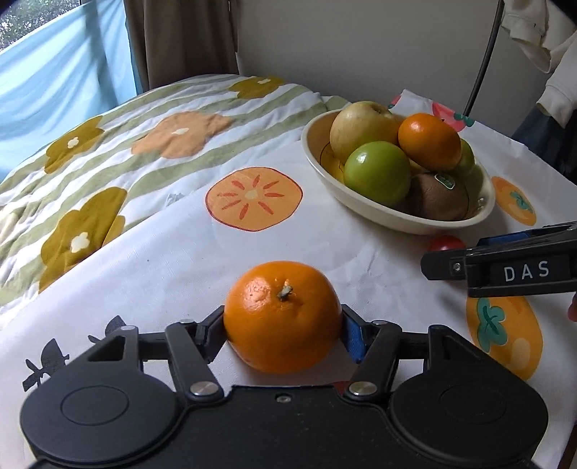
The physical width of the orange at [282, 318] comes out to 54 millimetres.
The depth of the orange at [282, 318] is 111 millimetres.
